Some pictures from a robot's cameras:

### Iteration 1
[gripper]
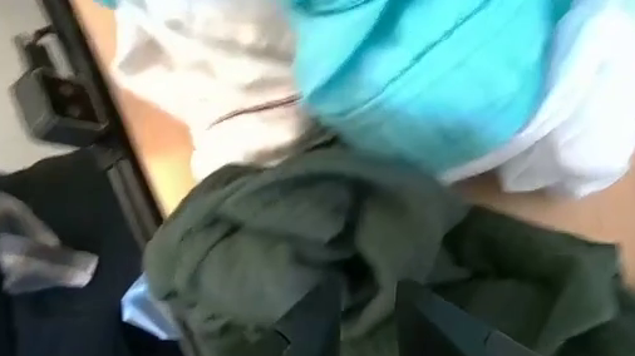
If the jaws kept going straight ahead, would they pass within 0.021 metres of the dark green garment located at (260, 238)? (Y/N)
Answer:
N

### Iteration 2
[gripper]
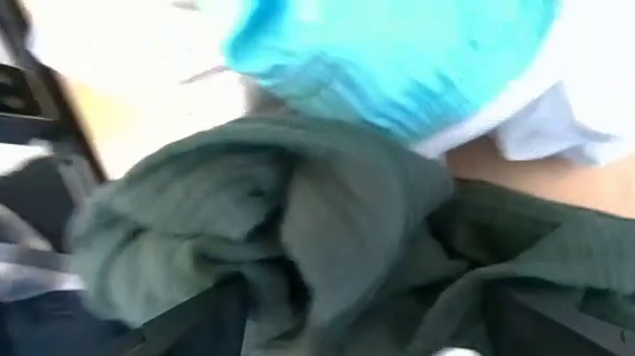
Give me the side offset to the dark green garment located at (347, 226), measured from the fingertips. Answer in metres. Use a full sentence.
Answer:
The left/right gap between the gripper fingers and the dark green garment located at (347, 226) measures 0.007 metres left.

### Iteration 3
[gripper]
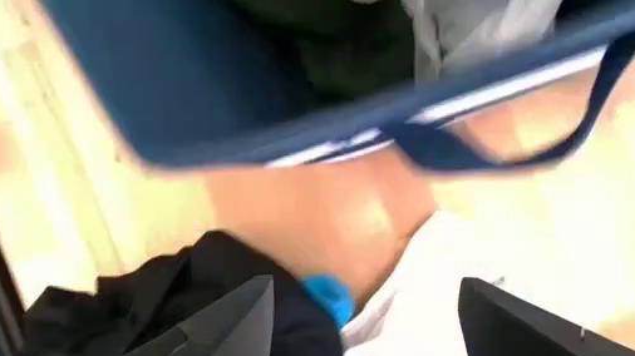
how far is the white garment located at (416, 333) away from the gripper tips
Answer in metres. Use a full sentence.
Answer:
The white garment located at (416, 333) lies roughly 0.272 metres from the fingertips.
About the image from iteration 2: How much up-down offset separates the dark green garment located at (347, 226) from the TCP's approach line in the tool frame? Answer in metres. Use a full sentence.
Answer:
To bring the jaws onto the dark green garment located at (347, 226) vertically in the wrist view, the gripper should travel 0.020 metres up.
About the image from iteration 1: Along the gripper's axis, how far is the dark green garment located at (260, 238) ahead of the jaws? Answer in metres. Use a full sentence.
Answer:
The forward distance from the fingertips along the tool axis to the dark green garment located at (260, 238) is 0.058 metres.
